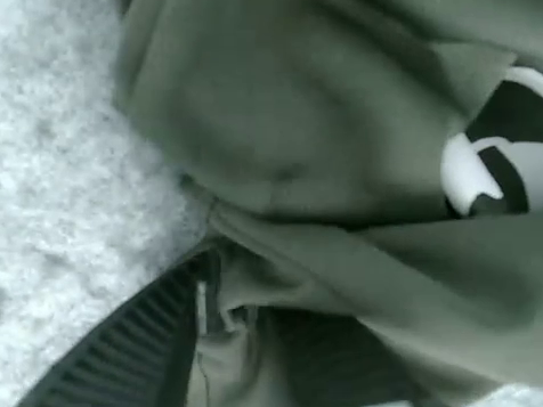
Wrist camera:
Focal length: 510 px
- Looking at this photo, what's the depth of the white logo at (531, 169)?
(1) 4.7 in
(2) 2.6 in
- 1
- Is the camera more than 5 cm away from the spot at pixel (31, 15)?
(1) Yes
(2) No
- 1
